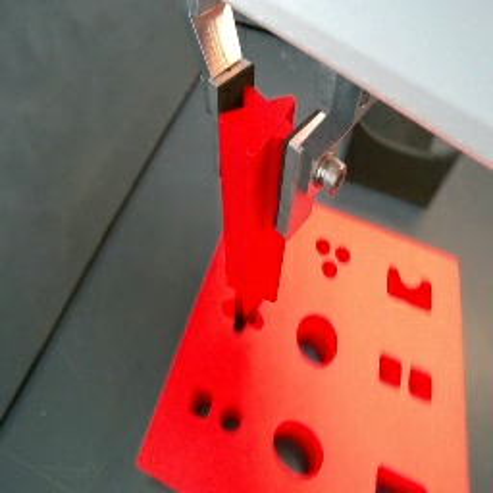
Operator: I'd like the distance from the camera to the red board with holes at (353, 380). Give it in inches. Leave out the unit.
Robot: 9.6
